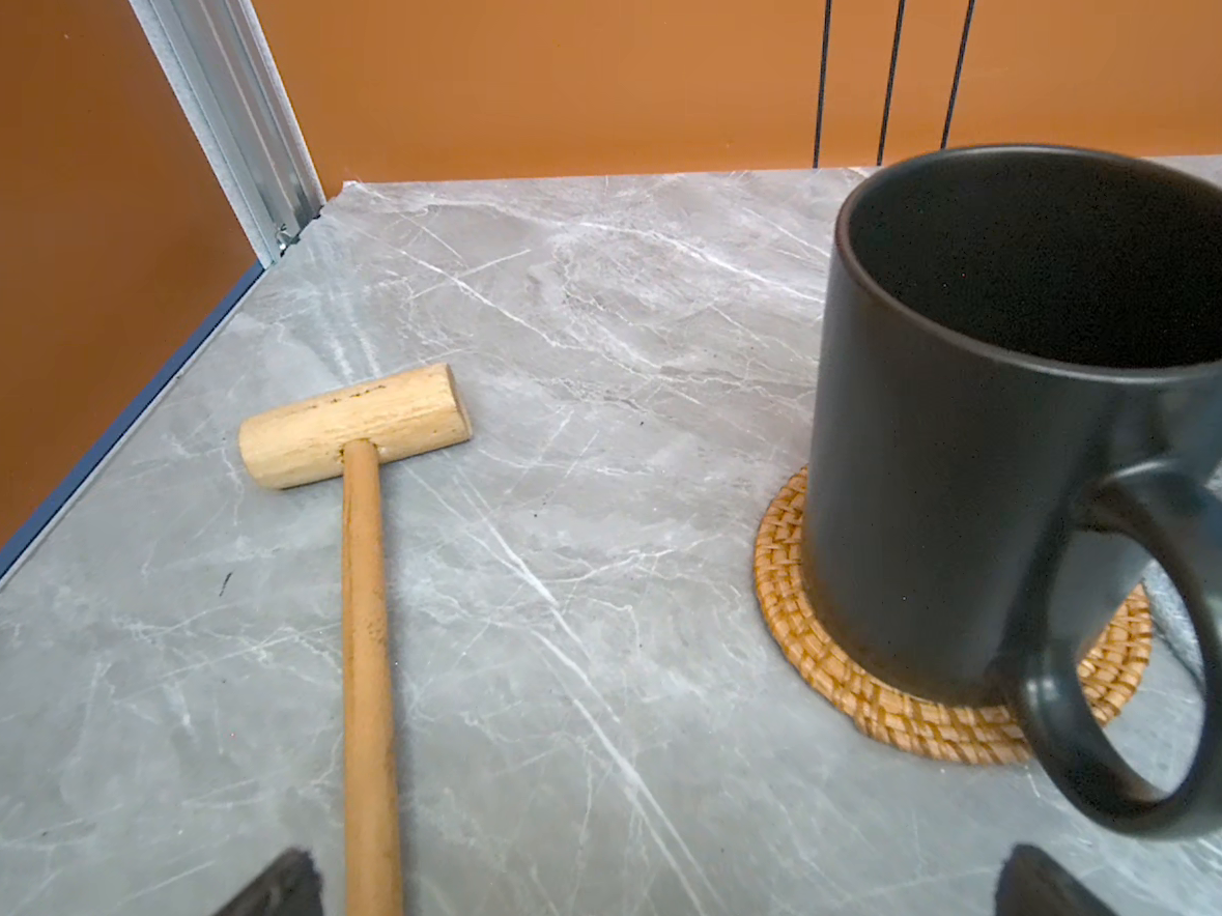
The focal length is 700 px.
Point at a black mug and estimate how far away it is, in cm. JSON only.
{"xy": [1069, 311], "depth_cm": 17.2}
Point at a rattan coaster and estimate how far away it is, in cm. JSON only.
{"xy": [958, 734], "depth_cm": 17.1}
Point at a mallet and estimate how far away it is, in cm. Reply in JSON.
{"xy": [343, 432], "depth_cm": 23.9}
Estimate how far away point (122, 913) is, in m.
0.163
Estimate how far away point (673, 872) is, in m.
0.160
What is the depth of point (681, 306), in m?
0.315
